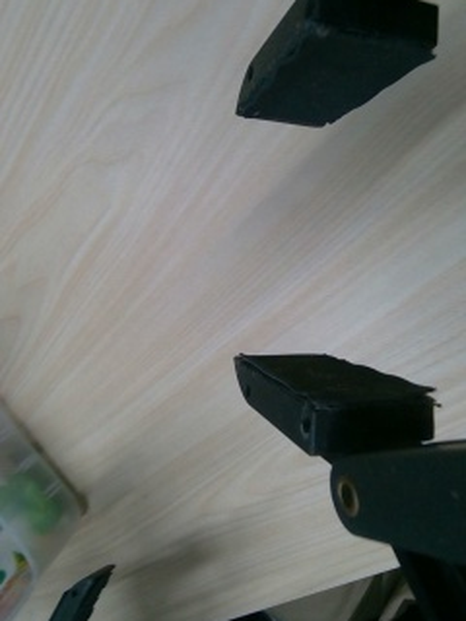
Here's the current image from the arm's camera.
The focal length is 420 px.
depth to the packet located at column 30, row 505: 27.7 centimeters
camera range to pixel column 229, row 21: 15.4 centimeters
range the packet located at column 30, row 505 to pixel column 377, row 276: 25.7 centimeters
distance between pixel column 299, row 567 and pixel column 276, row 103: 24.7 centimeters
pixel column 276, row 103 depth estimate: 8.9 centimeters
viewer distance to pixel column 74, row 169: 21.0 centimeters
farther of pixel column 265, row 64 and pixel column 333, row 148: pixel column 333, row 148
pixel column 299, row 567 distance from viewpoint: 24.6 centimeters
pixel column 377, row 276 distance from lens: 16.8 centimeters
